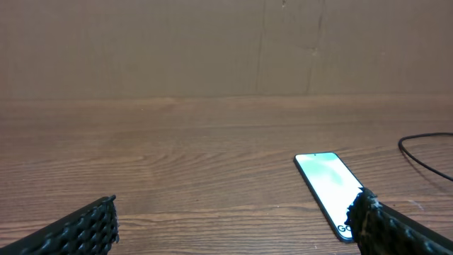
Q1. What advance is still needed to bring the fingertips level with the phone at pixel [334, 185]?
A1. 18.9 cm

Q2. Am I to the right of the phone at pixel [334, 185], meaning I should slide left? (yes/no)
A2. no

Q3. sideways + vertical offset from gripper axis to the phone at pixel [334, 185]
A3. 15.5 cm right, then 14.6 cm down

